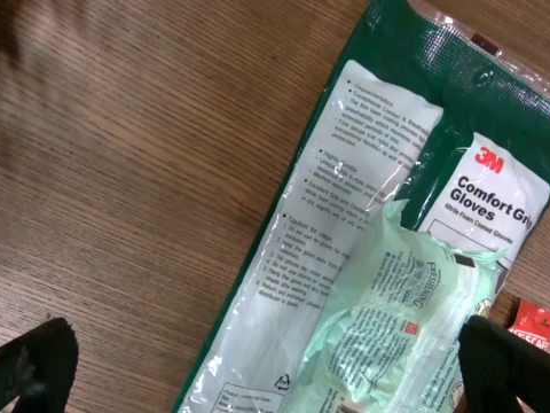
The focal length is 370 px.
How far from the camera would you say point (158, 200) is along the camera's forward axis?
17.3 cm

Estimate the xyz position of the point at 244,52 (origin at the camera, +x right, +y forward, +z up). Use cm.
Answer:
(-1.4, 17.3, 7.2)

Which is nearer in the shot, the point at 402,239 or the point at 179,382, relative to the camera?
the point at 402,239

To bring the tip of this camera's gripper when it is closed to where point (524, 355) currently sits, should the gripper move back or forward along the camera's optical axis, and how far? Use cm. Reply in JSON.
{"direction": "back", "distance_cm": 2.2}

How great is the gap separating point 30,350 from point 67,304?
10.8 cm

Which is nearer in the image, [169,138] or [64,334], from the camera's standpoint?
[64,334]

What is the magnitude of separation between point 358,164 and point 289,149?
0.034 metres

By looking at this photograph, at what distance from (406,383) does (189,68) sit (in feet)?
0.552

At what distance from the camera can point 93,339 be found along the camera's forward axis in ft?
0.575

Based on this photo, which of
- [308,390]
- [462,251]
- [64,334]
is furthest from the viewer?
[462,251]

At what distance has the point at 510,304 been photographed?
0.674 ft

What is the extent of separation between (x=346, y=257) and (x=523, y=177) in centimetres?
9.9

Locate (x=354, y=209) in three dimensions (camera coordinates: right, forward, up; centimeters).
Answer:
(3.9, 18.2, -0.1)

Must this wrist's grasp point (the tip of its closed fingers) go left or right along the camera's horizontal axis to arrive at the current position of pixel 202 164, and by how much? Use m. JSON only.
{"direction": "left", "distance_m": 0.032}

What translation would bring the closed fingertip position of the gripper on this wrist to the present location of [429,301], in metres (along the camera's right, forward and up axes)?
(0.065, 0.057, -0.005)

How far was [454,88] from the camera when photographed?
185 millimetres

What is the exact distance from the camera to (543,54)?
19.5 centimetres

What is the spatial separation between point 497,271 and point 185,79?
0.591ft

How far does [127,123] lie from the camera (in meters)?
0.168

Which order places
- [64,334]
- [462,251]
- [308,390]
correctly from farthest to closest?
[462,251] > [308,390] > [64,334]

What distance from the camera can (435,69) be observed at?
0.183 meters

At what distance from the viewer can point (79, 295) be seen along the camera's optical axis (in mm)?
172

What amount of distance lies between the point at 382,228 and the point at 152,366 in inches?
5.07

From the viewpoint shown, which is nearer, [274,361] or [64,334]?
[64,334]

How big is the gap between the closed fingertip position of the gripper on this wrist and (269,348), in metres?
0.099

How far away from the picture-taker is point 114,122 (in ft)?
0.549

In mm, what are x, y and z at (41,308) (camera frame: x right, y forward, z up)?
(-109, 170, -47)
